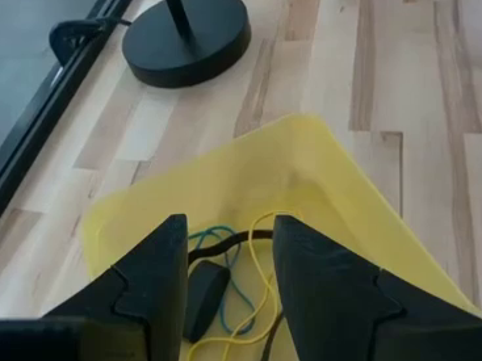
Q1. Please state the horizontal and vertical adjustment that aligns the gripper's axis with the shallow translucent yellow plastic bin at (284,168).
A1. 2.5 inches to the right; 2.8 inches down

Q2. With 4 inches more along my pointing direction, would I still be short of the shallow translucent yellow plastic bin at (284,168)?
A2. Yep

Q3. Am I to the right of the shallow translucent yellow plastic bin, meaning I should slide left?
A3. Nope

